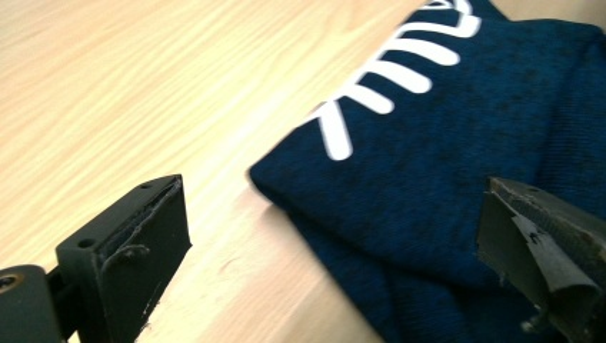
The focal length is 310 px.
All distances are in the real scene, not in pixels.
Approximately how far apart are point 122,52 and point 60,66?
0.053 meters

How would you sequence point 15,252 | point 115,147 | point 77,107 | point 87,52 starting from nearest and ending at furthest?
point 15,252 → point 115,147 → point 77,107 → point 87,52

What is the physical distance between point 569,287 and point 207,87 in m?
0.231

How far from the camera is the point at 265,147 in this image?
0.199m

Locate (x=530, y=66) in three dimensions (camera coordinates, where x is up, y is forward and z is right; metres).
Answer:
(0.062, 0.182, 0.134)

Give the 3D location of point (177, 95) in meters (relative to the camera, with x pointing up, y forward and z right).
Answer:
(0.058, 0.233, -0.094)

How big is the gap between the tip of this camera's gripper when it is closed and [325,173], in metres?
0.048

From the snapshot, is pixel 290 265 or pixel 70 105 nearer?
pixel 290 265

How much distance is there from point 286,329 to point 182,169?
0.114 meters

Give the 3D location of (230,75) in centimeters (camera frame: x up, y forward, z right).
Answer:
(7.5, 24.0, -5.6)

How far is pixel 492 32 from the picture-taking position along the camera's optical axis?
0.650 feet

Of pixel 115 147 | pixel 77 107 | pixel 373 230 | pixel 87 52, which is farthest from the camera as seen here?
pixel 87 52

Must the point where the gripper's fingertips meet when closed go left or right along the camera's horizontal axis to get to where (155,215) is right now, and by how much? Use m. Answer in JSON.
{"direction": "left", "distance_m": 0.046}

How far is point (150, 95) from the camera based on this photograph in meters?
0.235

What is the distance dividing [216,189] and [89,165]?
93mm

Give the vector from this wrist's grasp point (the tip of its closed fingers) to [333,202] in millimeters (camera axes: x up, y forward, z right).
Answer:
(-8, 42, 6)

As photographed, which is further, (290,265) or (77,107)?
(77,107)

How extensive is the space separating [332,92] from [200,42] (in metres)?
0.130

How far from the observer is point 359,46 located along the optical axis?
245 millimetres

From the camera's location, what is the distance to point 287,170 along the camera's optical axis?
0.163m

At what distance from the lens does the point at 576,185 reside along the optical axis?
14.7 cm

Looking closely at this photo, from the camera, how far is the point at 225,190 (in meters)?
0.186

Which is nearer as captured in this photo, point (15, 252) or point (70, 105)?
point (15, 252)

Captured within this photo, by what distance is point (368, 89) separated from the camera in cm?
18.5

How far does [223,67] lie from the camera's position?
245mm

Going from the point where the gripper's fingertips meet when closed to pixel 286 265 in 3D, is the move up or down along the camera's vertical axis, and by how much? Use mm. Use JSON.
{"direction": "down", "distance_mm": 41}

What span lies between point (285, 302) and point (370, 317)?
0.134ft
